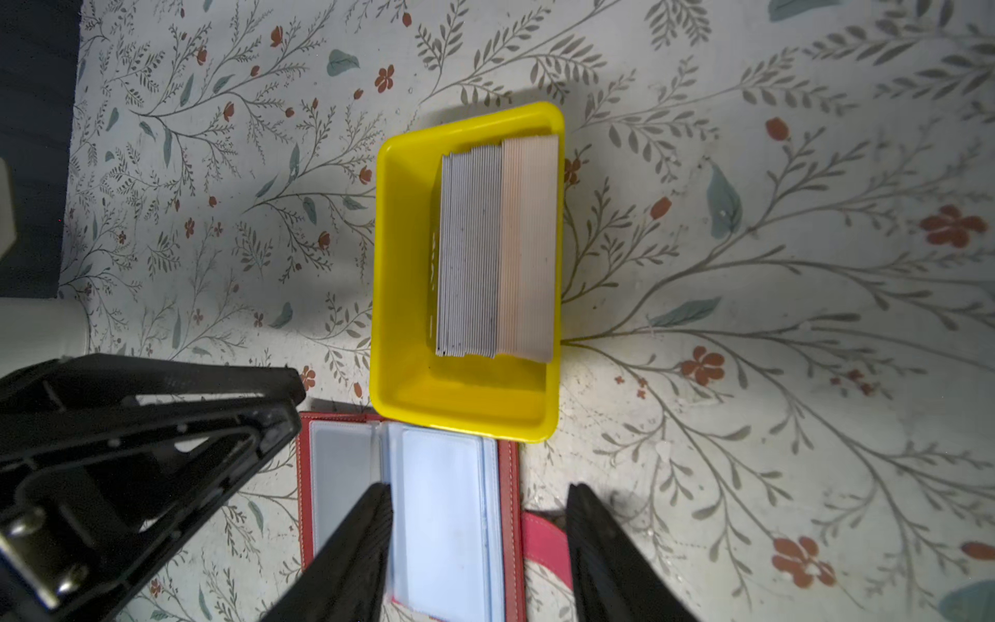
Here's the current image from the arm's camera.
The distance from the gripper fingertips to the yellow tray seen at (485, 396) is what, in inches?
roughly 3 in

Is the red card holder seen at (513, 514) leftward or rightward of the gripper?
For the red card holder seen at (513, 514), it's right.

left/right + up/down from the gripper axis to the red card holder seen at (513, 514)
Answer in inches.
To line the gripper up with the red card holder seen at (513, 514) in its own frame, it should move 1 in to the right and 3 in down.

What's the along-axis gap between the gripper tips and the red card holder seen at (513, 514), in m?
About 0.05 m, forward only.

